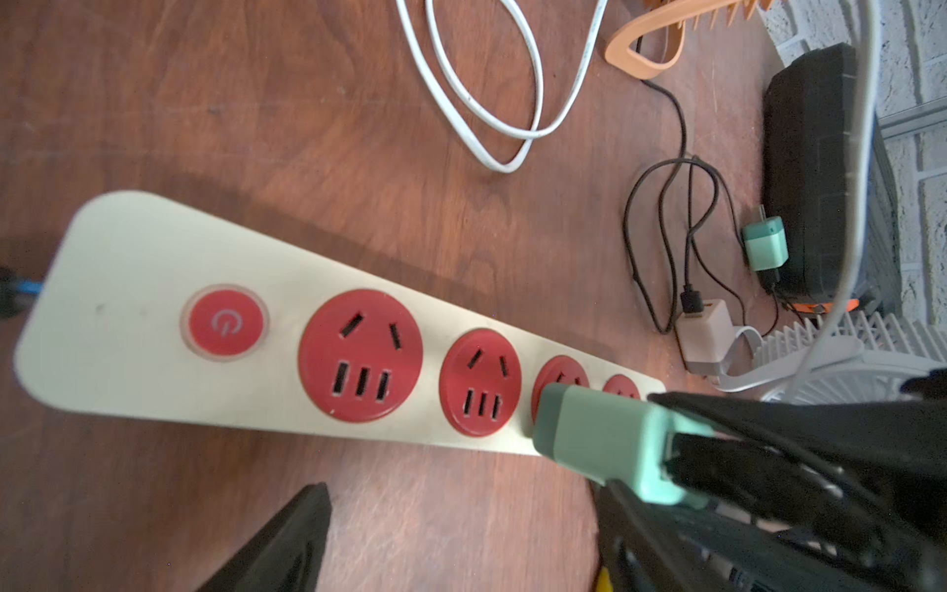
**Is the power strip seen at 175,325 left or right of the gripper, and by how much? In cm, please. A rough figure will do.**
Left by 7 centimeters

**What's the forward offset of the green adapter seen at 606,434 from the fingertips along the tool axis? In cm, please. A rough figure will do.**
2 centimeters

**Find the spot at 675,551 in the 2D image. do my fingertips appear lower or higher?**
Higher

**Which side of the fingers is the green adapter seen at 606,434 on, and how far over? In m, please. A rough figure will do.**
Right by 0.05 meters

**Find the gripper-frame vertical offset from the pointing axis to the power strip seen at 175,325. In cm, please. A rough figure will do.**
Up by 5 centimeters

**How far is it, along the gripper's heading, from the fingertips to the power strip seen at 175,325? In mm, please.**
5 millimeters

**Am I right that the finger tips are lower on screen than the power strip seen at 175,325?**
Yes

